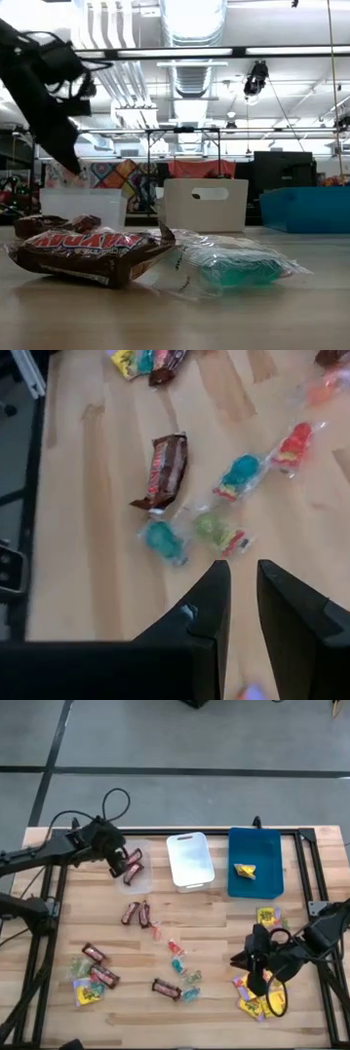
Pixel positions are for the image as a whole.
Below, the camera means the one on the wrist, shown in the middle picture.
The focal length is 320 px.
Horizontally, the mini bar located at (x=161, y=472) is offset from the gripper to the left.
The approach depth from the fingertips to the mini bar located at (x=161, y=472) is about 8.3 in.
